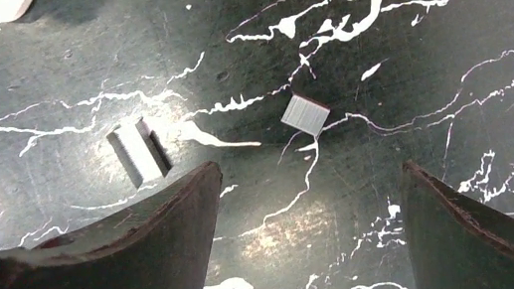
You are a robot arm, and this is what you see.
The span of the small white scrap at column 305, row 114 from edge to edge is 0.7 inches.
